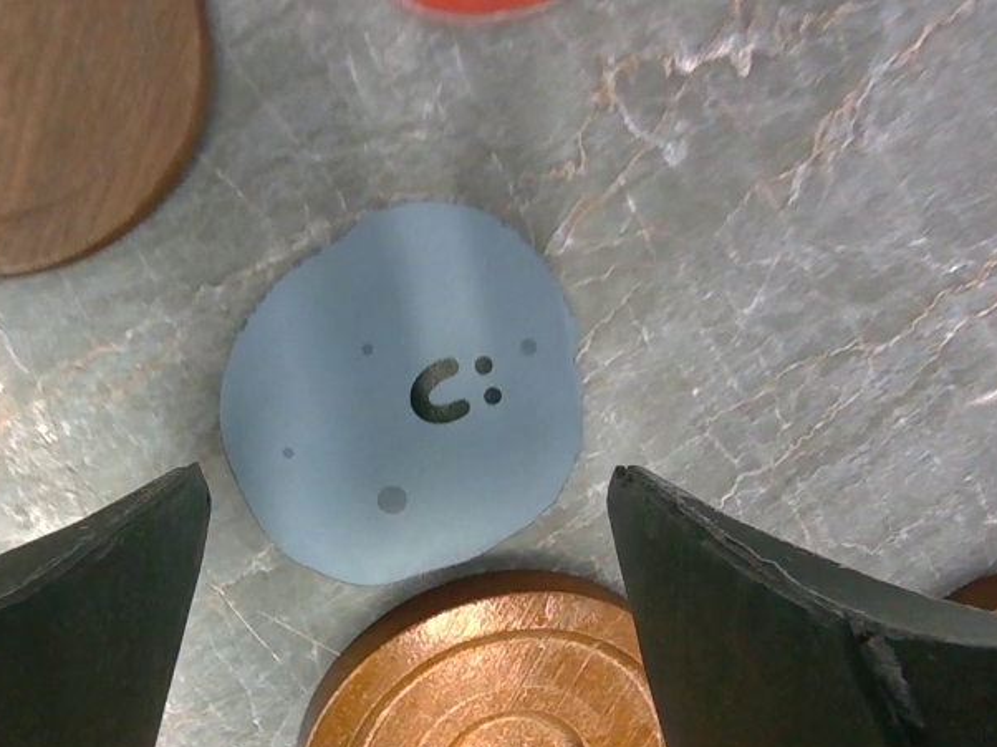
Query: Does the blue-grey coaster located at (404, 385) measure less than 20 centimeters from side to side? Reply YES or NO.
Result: YES
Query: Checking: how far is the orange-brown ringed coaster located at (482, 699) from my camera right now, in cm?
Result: 17.6
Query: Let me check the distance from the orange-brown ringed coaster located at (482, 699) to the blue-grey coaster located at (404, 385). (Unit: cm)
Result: 8.1
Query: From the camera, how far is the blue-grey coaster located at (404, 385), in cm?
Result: 15.8
